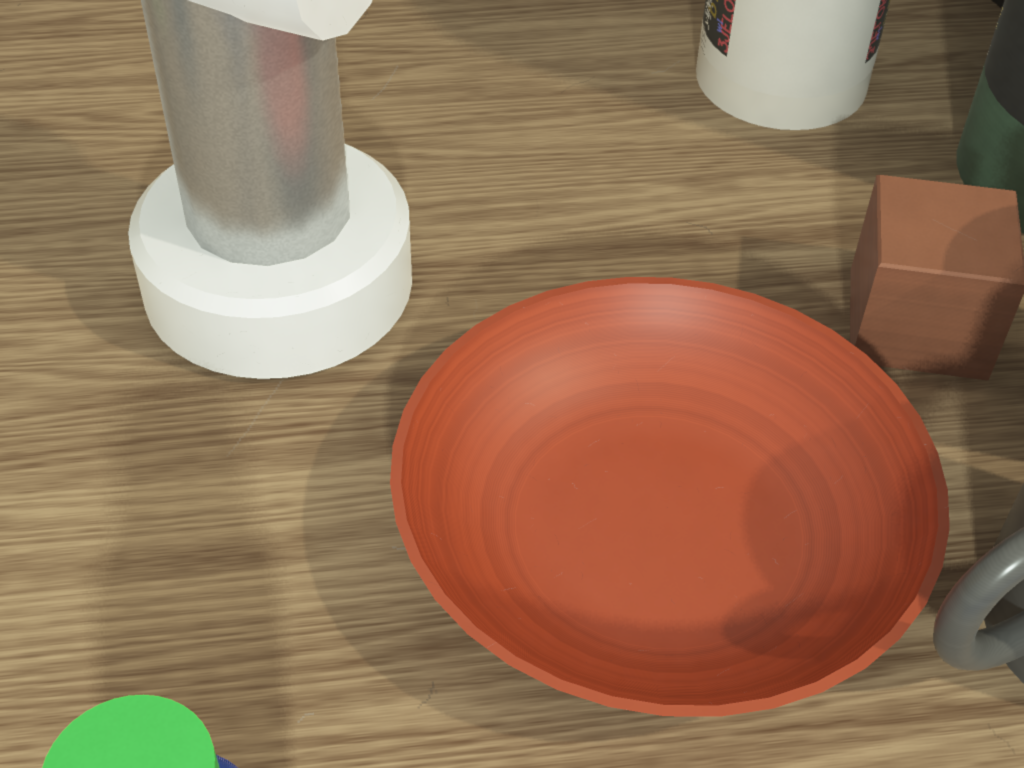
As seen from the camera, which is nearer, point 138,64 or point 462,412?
point 462,412

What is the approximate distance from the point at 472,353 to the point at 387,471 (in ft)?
0.14

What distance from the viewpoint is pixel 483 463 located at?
409mm

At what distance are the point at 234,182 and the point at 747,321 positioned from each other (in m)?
0.16

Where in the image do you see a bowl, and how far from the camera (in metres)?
[669,496], 0.410 metres

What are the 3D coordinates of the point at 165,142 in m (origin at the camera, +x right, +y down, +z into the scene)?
(-0.131, -0.091, 0.524)

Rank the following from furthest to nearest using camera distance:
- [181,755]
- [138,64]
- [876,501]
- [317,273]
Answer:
[138,64], [317,273], [876,501], [181,755]

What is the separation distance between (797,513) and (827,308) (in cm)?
9.3

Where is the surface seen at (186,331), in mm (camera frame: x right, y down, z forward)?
(-101, -16, 432)

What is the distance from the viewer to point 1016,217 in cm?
43.6

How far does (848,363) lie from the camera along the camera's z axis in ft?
1.36

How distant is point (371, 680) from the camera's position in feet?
1.22

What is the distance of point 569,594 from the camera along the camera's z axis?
1.267 ft

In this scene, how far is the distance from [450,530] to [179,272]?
0.393ft

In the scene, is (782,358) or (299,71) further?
(782,358)

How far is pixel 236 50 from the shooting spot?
14.58 inches

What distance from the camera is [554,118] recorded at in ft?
1.77

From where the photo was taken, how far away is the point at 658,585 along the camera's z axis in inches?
15.31
